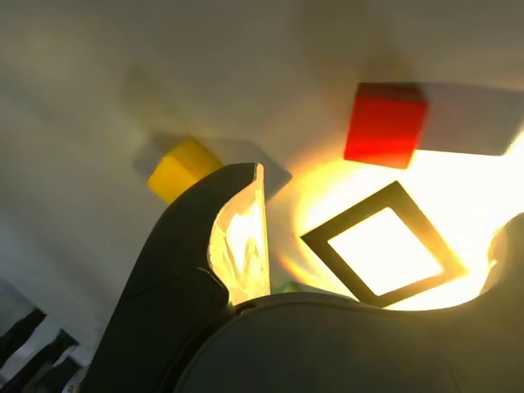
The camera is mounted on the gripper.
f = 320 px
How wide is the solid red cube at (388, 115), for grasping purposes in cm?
Approximately 4.1 centimetres

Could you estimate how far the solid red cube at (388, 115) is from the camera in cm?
Approximately 19.3 centimetres

